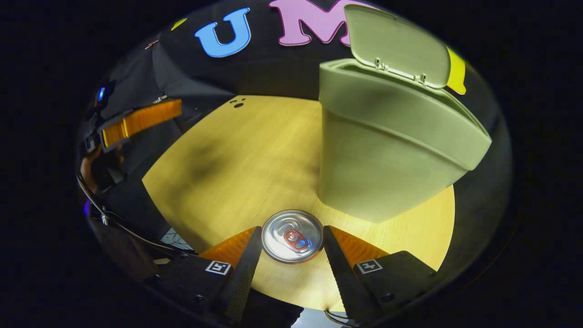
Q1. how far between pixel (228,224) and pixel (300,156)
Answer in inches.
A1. They're about 11 in apart.

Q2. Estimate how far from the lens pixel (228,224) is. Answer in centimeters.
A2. Looks like 29 cm.

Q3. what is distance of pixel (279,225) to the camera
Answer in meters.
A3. 0.13 m or so.

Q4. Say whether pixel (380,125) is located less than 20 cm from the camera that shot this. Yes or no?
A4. Yes

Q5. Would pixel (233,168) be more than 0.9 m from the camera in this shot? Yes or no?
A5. No

